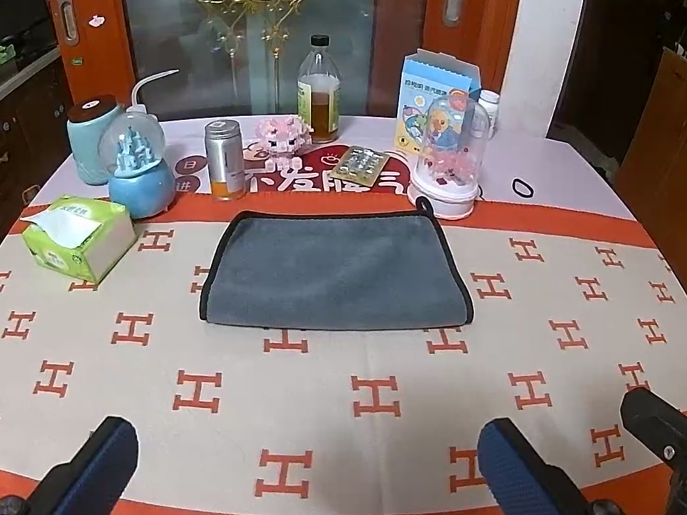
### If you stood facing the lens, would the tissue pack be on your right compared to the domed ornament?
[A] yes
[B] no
A

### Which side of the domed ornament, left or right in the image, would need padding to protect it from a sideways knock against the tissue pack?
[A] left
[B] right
A

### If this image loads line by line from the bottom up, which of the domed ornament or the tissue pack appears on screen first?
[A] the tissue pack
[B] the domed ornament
A

